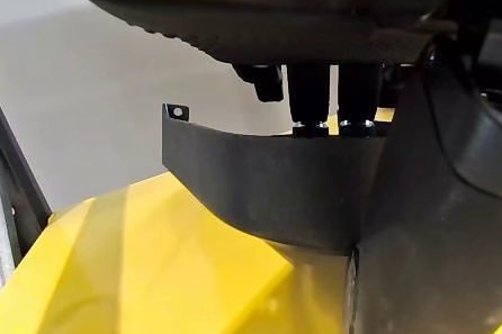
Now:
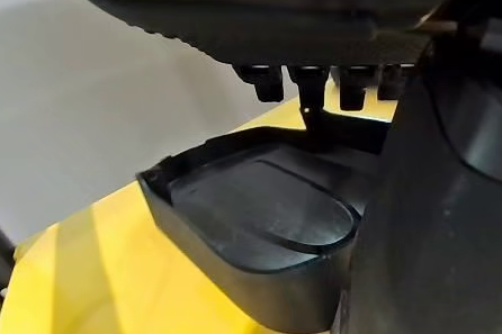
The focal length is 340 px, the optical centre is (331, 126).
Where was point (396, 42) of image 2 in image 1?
on the gripper
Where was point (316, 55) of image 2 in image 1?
on the gripper
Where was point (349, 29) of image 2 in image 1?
on the gripper
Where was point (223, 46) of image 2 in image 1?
on the gripper
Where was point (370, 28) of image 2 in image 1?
on the gripper
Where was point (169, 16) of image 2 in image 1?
on the gripper
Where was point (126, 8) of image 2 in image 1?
on the gripper
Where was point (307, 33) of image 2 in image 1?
on the gripper
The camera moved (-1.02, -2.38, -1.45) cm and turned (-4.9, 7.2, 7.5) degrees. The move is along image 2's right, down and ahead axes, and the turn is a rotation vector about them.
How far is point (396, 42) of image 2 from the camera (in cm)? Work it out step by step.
Match in image 1: it moves with the camera, so can't triangulate
Depth ≈ 7.6 cm
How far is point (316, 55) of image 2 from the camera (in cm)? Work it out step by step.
Match in image 1: it moves with the camera, so can't triangulate
Depth ≈ 8.7 cm
